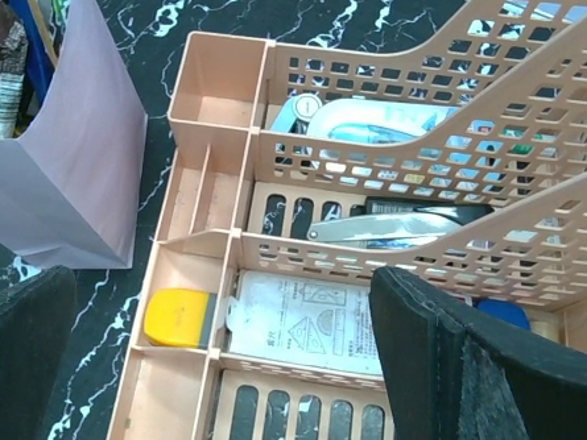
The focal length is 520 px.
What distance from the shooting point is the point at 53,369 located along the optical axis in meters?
0.127

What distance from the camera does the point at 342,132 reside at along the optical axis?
0.426 m

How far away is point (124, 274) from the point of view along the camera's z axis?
1.376 ft

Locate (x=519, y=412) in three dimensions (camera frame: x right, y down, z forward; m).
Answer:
(0.032, 0.028, 0.076)

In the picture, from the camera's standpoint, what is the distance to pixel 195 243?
1.233ft

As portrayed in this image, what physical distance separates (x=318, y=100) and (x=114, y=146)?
0.183 m

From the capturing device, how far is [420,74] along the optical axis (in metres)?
0.508

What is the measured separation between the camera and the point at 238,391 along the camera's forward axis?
38.7 cm

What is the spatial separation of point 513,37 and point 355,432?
0.304 metres

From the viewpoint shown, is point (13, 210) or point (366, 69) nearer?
point (13, 210)

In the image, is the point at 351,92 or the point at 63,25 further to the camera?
the point at 351,92

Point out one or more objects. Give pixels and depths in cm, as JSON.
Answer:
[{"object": "organiser", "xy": [218, 74], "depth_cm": 44.8}, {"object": "white printed pack", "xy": [306, 324], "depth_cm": 39.6}, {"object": "yellow block", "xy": [174, 318], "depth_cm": 35.7}, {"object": "paper bag", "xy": [46, 179], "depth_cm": 26.4}]

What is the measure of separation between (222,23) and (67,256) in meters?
0.282

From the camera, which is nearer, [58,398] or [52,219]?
[52,219]

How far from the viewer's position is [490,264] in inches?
13.22

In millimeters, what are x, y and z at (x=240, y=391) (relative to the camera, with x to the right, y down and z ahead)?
(-40, 129, 388)

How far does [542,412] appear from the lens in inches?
2.79

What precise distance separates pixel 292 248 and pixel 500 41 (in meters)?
0.208
